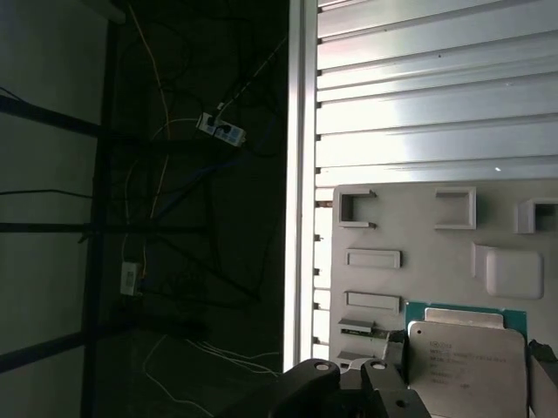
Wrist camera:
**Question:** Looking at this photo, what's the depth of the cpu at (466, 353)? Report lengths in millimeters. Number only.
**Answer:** 138

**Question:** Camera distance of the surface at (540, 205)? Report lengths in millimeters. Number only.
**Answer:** 272

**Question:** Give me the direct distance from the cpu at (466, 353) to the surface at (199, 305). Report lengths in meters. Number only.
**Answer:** 1.366

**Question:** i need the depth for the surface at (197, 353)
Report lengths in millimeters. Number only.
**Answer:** 1397

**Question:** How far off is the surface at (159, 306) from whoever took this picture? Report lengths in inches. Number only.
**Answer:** 59.0

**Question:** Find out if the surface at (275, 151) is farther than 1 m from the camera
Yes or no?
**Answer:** Yes.

